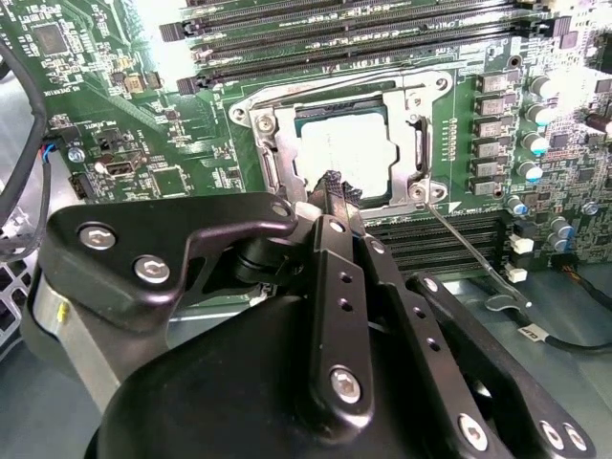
The scene depth at point (x=398, y=288) is 102 mm.
A straight line from point (x=508, y=392) to point (x=412, y=267) would be 142 mm long.
Seen from the camera, point (x=548, y=78) lies at a depth of 163 mm.
The depth of point (x=442, y=83) is 170 mm.
The distance of point (x=419, y=49) from point (x=398, y=288) is about 114 mm.
Seen from the camera, of point (x=378, y=60) and point (x=412, y=267) the further one is point (x=412, y=267).
